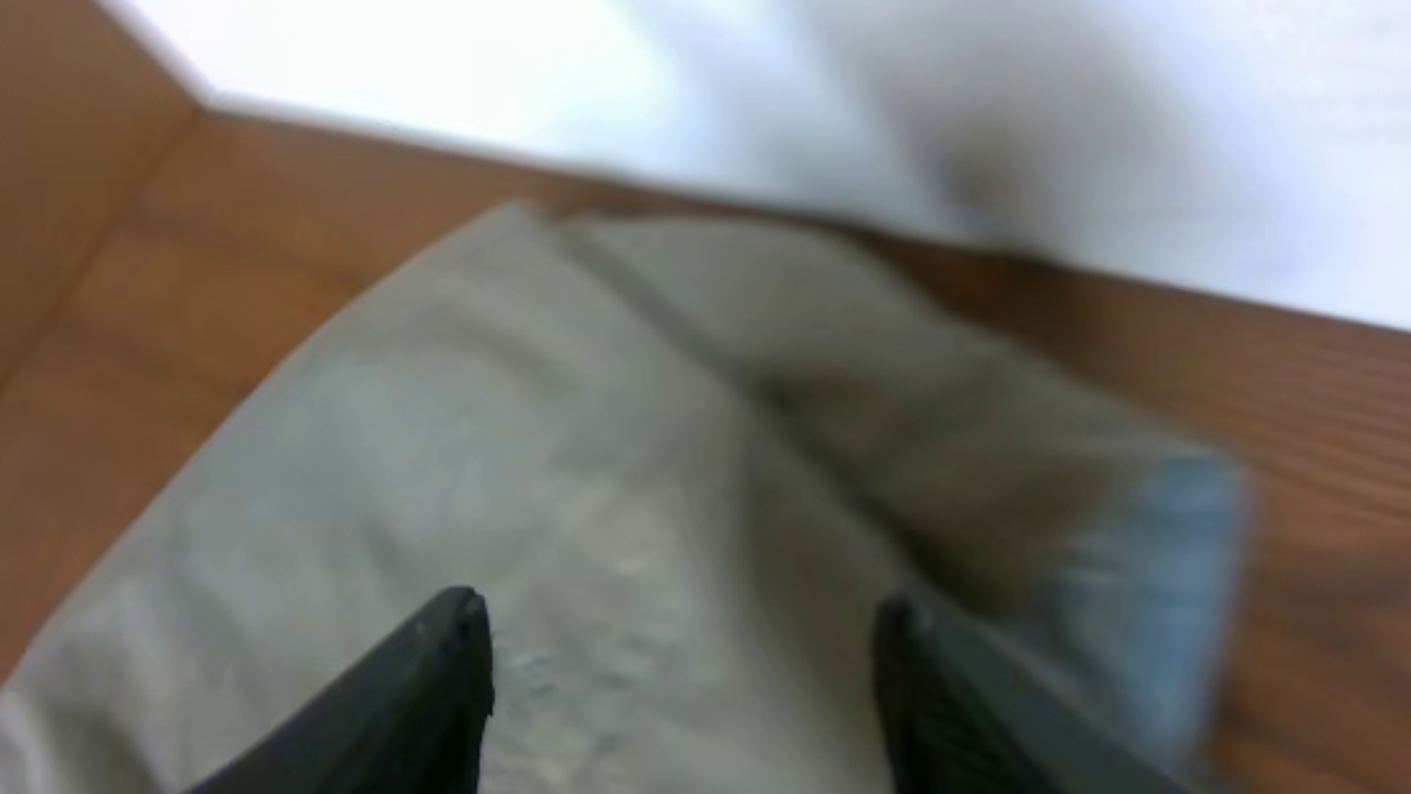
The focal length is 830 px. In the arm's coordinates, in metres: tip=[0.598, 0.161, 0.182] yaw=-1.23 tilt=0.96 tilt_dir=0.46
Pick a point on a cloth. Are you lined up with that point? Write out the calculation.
Cloth: at (646, 425)
Spot straight below the gripper: (764, 710)
Offset right in the picture ≈ -0.030 m
Offset up in the picture ≈ 0.074 m
Picture right, in the arm's axes = (cos(yaw), sin(yaw)) = (cos(-1.23), sin(-1.23)) = (0.334, -0.942)
Picture up, in the arm's axes = (-sin(yaw), cos(yaw)) = (0.942, 0.334)
Move = offset right · picture right + offset up · picture up = -0.030 · (0.334, -0.942) + 0.074 · (0.942, 0.334) = (0.060, 0.053) m
Target = tip + move = (0.598, 0.161) + (0.060, 0.053) = (0.658, 0.214) m
Distance to move = √(0.060² + 0.053²) = 0.080 m
Lined up (within 0.02 m)? 0.080 ≥ 0.02, so no
